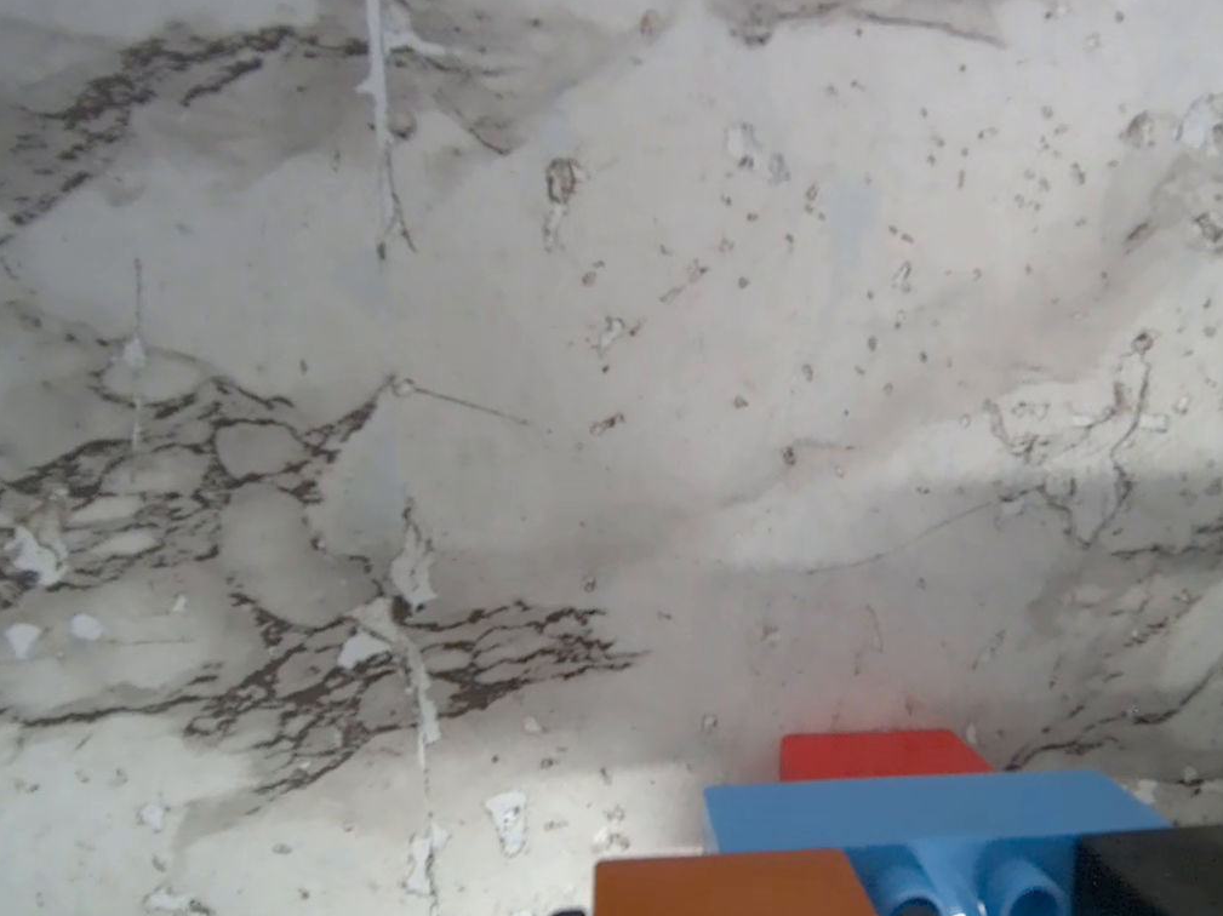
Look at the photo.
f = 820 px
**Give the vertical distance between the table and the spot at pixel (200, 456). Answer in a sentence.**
It's 0.0 cm up.

